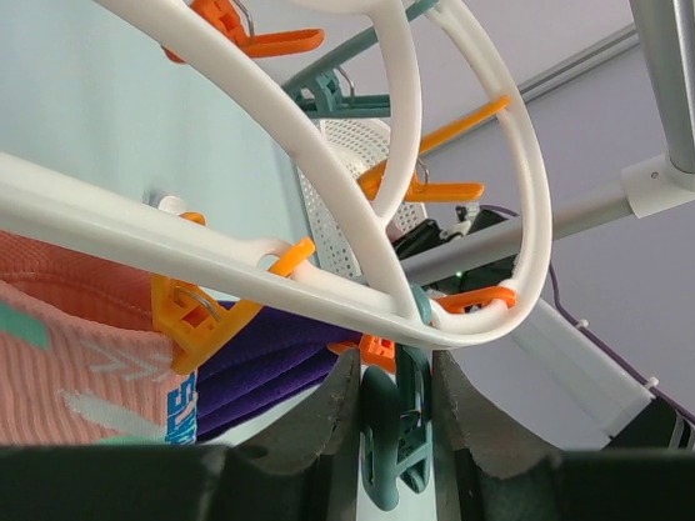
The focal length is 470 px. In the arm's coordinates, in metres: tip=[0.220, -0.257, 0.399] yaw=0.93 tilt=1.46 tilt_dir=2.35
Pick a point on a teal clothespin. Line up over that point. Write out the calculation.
Teal clothespin: pixel (395, 406)
Spot straight below the gripper: (6, 471)
Gap right in the image ~ -0.014 m (measured in the arm's xy plane; from this camera angle, the point appears right of the landing spot)
Gap up in the image ~ -0.021 m (measured in the arm's xy plane; from this camera angle, the point appears above the landing spot)
Image right, in the arm's axes = (cos(yaw), sin(yaw)) = (cos(0.93), sin(0.93)) = (0.598, 0.802)
Image up, in the arm's axes = (-sin(yaw), cos(yaw)) = (-0.802, 0.598)
Move = gap right * image right + gap up * image up = -0.014 * (0.598, 0.802) + (-0.021) * (-0.802, 0.598) = (0.008, -0.024) m
Target = tip + move = (0.220, -0.257) + (0.008, -0.024) = (0.228, -0.281) m
Distance to move = sqrt(0.008**2 + (-0.024)**2) = 0.025 m
Lined up before the move (within 0.02 m)? 0.025 >= 0.02, so no
